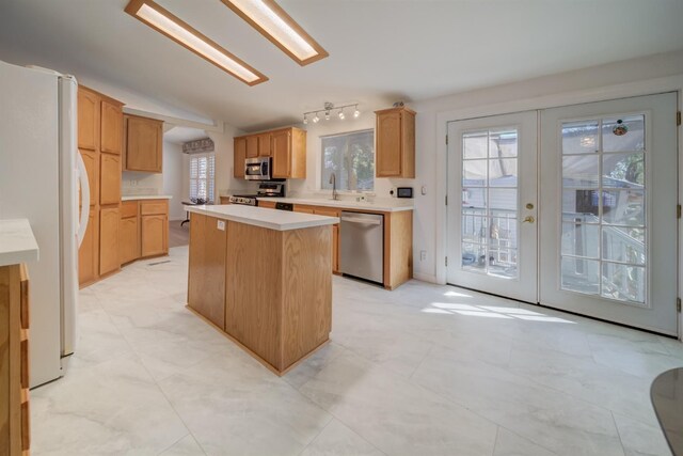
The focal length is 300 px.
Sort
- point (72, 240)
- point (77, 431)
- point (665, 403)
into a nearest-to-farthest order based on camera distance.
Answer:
point (665, 403) < point (77, 431) < point (72, 240)

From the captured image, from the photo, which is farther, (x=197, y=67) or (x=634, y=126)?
(x=197, y=67)

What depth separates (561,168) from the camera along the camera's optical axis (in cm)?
276

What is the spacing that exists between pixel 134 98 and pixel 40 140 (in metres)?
3.88

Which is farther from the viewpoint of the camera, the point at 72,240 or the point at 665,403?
the point at 72,240

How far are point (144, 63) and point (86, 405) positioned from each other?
4167 mm

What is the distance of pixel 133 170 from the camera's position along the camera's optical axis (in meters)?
4.53

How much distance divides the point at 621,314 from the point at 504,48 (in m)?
2.44

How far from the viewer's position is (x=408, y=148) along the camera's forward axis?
3596mm

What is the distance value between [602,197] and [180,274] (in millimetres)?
4538

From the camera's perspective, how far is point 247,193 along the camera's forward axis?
20.8 ft

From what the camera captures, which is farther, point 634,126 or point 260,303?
point 634,126

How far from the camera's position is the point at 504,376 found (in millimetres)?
1793

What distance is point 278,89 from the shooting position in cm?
410

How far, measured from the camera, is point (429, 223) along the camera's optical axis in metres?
3.65

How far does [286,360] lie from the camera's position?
181 centimetres

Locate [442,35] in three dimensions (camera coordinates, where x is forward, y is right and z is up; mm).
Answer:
(2514, 843, 1606)

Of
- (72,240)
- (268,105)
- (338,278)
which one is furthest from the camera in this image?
(268,105)

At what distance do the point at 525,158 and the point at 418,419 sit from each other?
2628mm

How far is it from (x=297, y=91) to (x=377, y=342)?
336 cm

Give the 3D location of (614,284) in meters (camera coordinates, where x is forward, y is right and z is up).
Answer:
(2.57, 2.33, -0.48)

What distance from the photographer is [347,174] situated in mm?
4625

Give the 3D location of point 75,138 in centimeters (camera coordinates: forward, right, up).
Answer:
(179, -158, 53)
